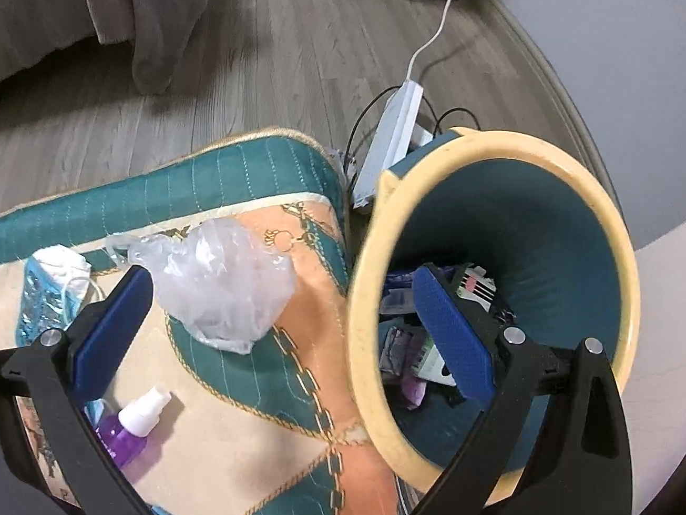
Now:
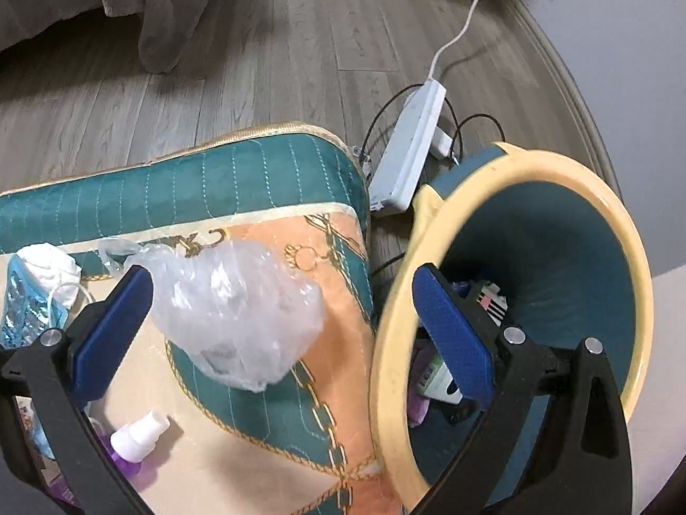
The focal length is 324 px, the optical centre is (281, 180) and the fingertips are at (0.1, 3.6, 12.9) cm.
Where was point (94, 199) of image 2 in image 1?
[100, 205]
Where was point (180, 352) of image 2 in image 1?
[177, 325]
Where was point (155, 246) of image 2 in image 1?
[154, 237]
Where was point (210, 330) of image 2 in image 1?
[198, 297]
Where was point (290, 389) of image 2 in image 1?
[276, 357]
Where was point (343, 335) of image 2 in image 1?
[320, 307]
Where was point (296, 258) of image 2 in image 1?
[275, 240]
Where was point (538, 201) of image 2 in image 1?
[503, 180]
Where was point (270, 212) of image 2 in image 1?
[251, 203]
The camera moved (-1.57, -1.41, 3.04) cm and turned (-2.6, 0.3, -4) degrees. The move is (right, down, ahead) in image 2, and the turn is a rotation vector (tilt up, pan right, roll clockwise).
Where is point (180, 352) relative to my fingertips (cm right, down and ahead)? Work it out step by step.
Same point in image 1: (177, 325)
Lens distortion: too large to triangulate
Depth by eye ≈ 15.9 cm
Right of the camera ≈ -5.8 cm
Down from the camera ≈ 9.8 cm
From the fingertips = (right, down, depth) - fingertips = (-5.8, 9.8, 15.9) - (0.1, 3.6, 12.9) = (-5.9, 6.2, 3.0) cm
Between the fingers? no
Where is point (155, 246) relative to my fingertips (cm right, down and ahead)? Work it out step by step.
Same point in image 1: (154, 237)
Lens distortion: small
Without the rotation = (154, 237) rotated by (2.6, -0.3, 4) degrees = (150, 213)
Disparity in y = 213 - 246 = -33 px
Pixels from centre = 213 - 180 = 33 px
Depth = (focal length * move down - pixels from centre * move ahead) / disparity = (324 * (-1.41) - 33 * 3.04) / (-33) = (-456.84 - 100.32) / (-33) = -557.16 / (-33) = 16.9 cm
Right of the camera ≈ -7.1 cm
Down from the camera ≈ 3.7 cm
From the fingertips = (right, down, depth) - fingertips = (-7.1, 3.7, 16.9) - (0.1, 3.6, 12.9) = (-7.2, 0.1, 4.0) cm
Between the fingers? no
